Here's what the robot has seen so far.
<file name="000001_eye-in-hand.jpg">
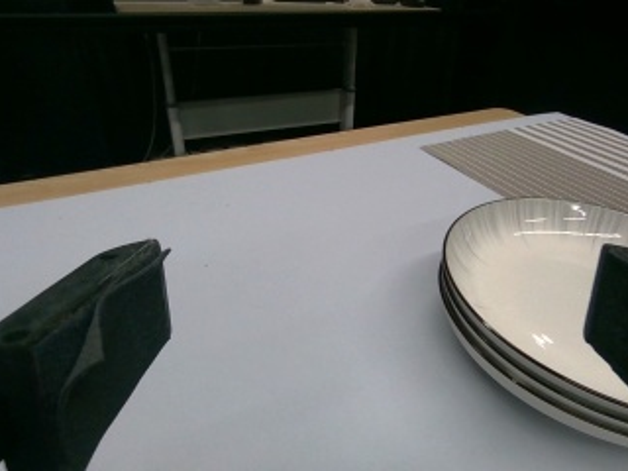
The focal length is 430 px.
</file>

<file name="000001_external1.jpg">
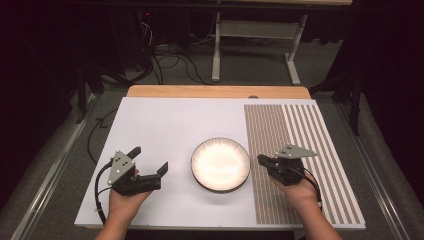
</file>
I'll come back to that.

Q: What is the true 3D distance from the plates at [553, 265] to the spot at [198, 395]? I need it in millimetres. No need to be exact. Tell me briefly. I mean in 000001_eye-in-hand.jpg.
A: Estimated: 251 mm.
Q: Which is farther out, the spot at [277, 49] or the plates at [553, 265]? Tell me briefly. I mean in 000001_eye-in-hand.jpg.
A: Farther: the spot at [277, 49]
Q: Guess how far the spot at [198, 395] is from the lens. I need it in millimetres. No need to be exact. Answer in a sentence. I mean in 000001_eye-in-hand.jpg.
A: The spot at [198, 395] sits about 220 mm away.
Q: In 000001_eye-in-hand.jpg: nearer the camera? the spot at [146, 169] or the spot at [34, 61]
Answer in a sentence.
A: I'd say the spot at [146, 169].
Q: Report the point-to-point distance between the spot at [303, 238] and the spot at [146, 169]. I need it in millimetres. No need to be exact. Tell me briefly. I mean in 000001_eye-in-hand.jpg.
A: Roughly 223 mm.
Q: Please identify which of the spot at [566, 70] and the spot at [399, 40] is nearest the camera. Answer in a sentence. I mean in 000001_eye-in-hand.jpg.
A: The nearer one is the spot at [566, 70].
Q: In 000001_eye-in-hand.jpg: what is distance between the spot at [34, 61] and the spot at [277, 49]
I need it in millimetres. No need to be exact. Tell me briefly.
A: Estimated: 808 mm.
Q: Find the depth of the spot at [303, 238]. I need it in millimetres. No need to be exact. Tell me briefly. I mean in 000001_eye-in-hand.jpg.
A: Roughly 344 mm.
